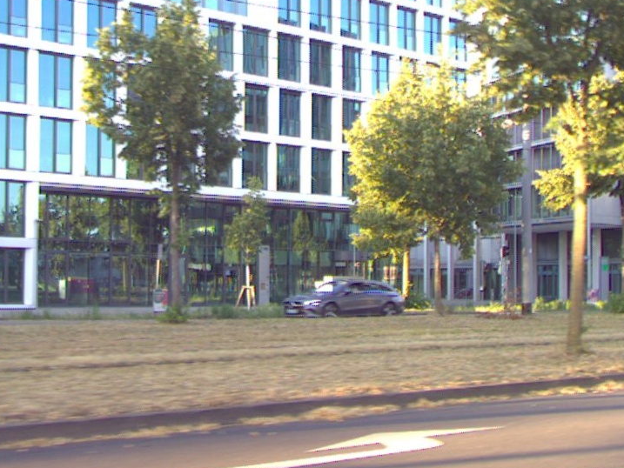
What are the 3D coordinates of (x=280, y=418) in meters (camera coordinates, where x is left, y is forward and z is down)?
(0.31, 8.18, 1.69)

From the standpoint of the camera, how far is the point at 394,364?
36.8ft

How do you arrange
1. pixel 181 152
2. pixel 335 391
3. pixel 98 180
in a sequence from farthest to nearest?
pixel 98 180 > pixel 181 152 > pixel 335 391

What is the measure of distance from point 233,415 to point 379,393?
6.52 ft

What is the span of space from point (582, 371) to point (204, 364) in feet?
16.0

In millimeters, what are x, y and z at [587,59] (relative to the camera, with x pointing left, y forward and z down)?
(-4092, 14189, -2554)

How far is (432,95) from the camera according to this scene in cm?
2883

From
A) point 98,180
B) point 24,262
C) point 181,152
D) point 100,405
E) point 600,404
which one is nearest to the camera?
point 100,405

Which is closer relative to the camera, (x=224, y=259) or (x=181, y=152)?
(x=181, y=152)

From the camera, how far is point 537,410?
9.37 meters

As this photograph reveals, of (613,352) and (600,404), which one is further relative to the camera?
(613,352)

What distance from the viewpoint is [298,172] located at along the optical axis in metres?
56.0

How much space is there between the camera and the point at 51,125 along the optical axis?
44888mm

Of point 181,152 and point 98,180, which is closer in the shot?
point 181,152

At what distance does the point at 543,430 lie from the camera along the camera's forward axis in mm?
8088

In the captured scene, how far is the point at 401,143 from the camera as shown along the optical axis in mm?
28904

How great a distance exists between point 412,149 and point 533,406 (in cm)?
1896

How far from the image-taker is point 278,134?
54767mm

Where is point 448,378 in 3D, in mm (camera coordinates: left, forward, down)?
(-1511, 10232, 1599)

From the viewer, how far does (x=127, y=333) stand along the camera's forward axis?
1678 centimetres

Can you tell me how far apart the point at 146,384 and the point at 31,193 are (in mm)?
37487

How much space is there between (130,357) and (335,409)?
185 inches

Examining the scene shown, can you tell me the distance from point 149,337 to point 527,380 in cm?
775
